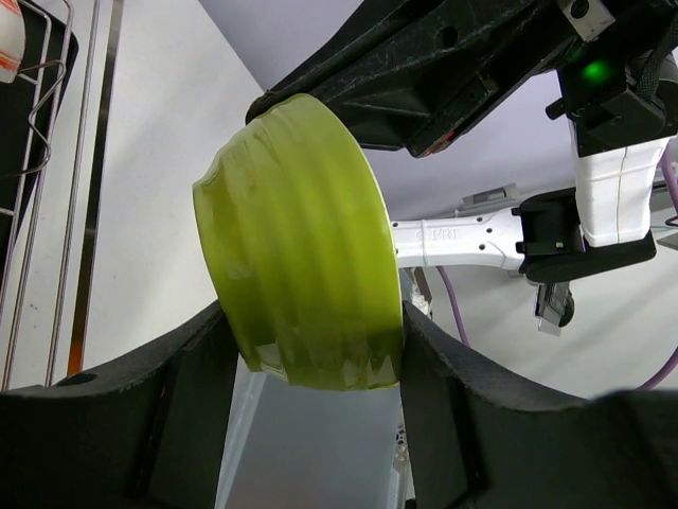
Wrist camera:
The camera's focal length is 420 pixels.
* **depth reading for pixel column 198, row 444 (mm):** 99
* **distance from pixel column 194, row 299 to pixel column 198, row 444 (mm):** 410
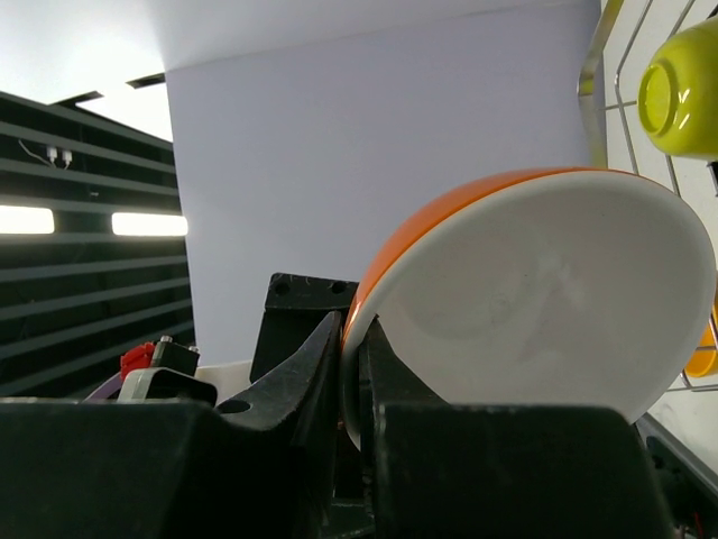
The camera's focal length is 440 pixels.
* **depth reading for pixel column 597, row 254 (mm):** 155
* **distance from pixel column 323, row 120 to pixel column 530, row 65 (mm):** 411
